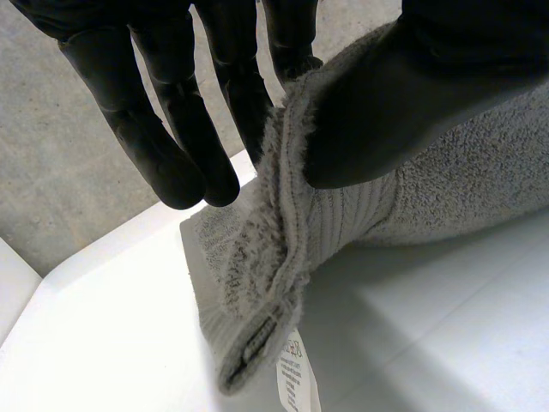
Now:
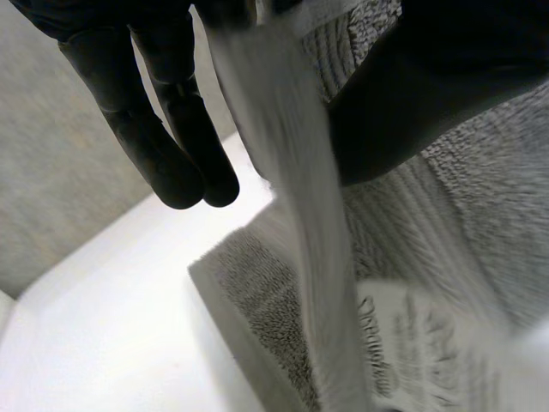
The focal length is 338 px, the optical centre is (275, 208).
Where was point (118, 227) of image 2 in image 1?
[145, 216]
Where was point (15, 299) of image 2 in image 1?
[42, 277]
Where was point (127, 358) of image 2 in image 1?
[123, 348]
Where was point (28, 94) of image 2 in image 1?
[75, 80]
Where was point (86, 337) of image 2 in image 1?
[91, 321]
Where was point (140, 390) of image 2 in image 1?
[127, 385]
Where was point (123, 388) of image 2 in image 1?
[112, 379]
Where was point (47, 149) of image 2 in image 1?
[86, 134]
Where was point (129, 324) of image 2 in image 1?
[132, 313]
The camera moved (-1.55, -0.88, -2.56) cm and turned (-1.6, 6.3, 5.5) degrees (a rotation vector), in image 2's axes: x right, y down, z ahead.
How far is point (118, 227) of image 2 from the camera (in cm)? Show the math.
Match in image 1: (145, 216)
Lens distortion: small
With the camera's turn undone = (145, 216) rotated by (1.6, -6.3, -5.5) degrees = (101, 222)
Parallax in x = 101 − 118 = -17 px
Pixels from centre = 101 − 275 = -174 px
Depth = (focal length × move right − pixels from centre × move ahead) / parallax = (338 × (-1.55) − (-174) × (-2.56)) / (-17) = (-523.9 − 445.44) / (-17) = -969.34 / (-17) = 57.0 cm
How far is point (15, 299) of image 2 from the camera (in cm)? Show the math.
Match in image 1: (42, 277)
Lens distortion: small
With the camera's turn undone = (42, 277) rotated by (1.6, -6.3, -5.5) degrees = (-7, 298)
Parallax in x = -7 − 15 = -22 px
Pixels from centre = -7 − 275 = -282 px
Depth = (focal length × move right − pixels from centre × move ahead) / parallax = (338 × (-1.55) − (-282) × (-2.56)) / (-22) = (-523.9 − 721.92) / (-22) = -1245.82 / (-22) = 56.6 cm
